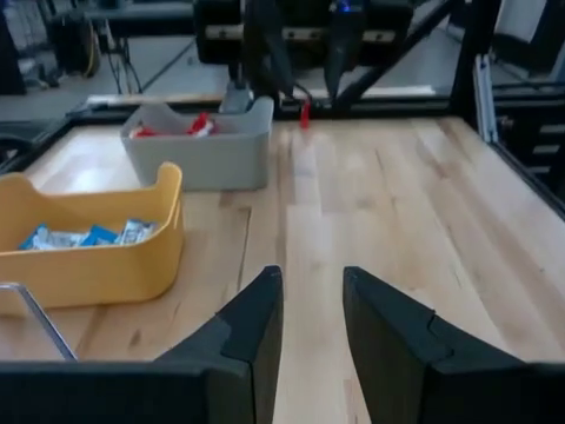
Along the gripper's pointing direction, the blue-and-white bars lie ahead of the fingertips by 26.9 cm.
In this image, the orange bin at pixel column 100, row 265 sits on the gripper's left.
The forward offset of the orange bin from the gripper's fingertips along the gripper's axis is 18.0 cm.
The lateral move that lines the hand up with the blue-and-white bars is 21.2 cm left.
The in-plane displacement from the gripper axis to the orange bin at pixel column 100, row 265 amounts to 15.6 cm left and 8.9 cm down.
